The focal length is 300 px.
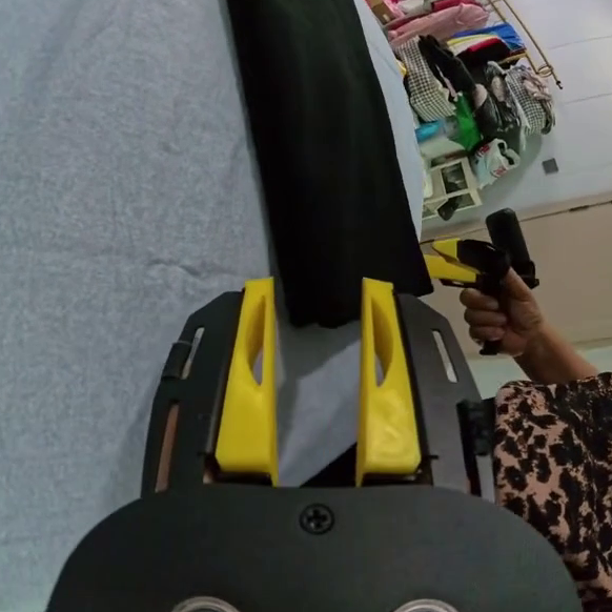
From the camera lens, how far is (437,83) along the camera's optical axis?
4.011ft

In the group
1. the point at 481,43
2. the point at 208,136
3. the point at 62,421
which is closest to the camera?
the point at 62,421

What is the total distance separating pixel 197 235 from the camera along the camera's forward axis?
172mm

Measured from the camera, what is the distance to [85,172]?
0.120m

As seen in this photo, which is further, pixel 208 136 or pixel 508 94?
pixel 508 94

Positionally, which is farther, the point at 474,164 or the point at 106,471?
the point at 474,164

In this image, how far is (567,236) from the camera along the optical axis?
164.8 cm

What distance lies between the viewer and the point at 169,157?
15.9 cm

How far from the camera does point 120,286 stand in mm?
134

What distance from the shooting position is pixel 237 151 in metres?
0.200

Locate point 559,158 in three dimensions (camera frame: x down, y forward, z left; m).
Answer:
(-1.085, 1.553, -1.921)

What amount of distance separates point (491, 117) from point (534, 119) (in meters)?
0.346

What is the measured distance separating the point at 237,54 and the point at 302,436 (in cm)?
33.8

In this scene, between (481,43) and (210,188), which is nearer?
(210,188)

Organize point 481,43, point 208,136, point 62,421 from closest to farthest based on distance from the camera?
point 62,421, point 208,136, point 481,43

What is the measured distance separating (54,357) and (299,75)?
26.2 cm

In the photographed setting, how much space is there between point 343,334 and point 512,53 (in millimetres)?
2473

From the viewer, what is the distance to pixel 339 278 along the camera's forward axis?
222 mm

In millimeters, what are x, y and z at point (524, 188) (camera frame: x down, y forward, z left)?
(-886, 1810, -1695)

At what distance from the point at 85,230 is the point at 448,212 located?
7.445 ft

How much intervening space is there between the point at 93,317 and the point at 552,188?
2658 mm

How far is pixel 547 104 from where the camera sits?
125.6cm

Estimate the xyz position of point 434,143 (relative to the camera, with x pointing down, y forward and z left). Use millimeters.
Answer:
(-1060, 1660, -849)
